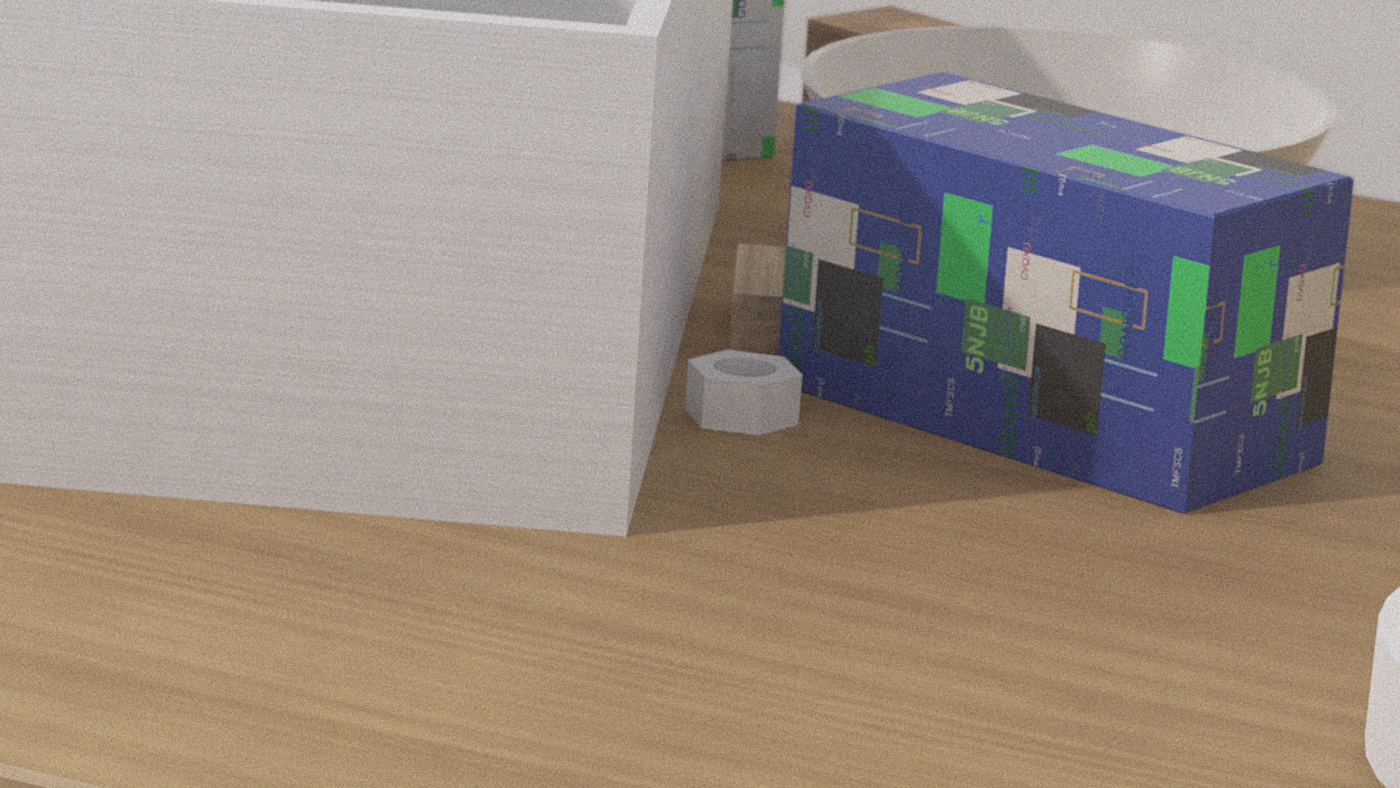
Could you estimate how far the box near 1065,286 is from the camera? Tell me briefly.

Around 112.5 cm.

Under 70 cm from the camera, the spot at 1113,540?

no

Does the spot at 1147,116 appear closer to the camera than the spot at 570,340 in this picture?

no

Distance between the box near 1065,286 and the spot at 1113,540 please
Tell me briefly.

Best guess: 6.9 cm.

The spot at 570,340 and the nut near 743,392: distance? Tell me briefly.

~9.9 cm

